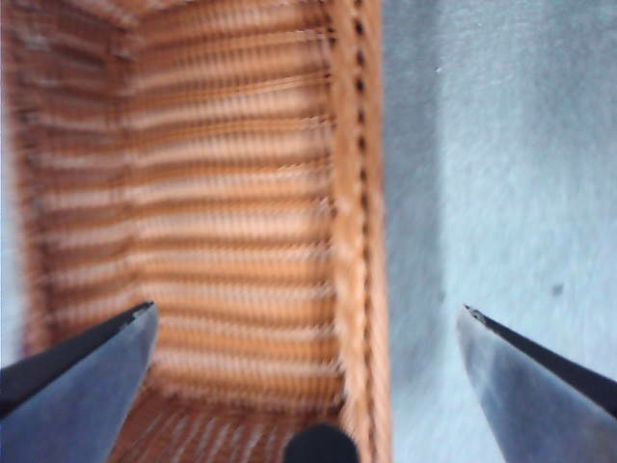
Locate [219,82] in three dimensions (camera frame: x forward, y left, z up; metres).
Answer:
(0.237, 0.053, 0.080)

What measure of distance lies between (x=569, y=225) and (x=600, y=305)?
0.133ft

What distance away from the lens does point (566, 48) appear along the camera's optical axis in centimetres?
19.3

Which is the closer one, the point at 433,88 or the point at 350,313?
the point at 350,313

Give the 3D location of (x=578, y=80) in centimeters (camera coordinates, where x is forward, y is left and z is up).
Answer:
(19.3, -11.6, 6.6)

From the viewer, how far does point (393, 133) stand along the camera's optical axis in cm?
22.0

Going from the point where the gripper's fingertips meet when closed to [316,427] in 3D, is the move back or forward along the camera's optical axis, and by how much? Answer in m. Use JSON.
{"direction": "forward", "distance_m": 0.048}

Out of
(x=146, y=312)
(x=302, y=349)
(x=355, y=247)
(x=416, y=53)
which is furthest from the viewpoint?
(x=302, y=349)

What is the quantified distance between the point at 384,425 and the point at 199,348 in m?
0.128

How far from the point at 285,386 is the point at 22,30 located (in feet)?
0.763

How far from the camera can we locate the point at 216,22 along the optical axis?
0.233 metres

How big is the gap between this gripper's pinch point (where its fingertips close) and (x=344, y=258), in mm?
52

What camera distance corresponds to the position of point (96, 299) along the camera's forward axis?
0.252 metres

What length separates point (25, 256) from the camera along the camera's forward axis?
0.224 m

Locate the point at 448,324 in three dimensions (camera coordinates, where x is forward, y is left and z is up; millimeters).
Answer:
(227, -69, -49)

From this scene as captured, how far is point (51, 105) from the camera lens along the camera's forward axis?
0.745ft

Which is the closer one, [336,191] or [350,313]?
[350,313]

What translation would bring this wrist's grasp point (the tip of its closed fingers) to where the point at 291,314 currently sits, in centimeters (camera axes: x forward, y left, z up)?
(11.1, 1.4, -2.2)

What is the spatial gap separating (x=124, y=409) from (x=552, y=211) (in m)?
0.192

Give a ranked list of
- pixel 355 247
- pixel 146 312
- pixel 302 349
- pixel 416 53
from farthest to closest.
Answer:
pixel 302 349 > pixel 416 53 > pixel 355 247 > pixel 146 312

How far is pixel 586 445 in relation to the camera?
81mm

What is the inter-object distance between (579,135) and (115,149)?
0.799 ft

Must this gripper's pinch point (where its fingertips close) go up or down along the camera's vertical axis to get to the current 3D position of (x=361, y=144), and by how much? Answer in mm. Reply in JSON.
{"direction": "up", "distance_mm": 60}

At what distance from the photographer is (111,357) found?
0.321ft

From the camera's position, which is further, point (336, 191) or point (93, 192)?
point (93, 192)

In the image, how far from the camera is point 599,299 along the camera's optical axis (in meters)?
0.204

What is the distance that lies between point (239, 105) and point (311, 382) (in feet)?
0.524
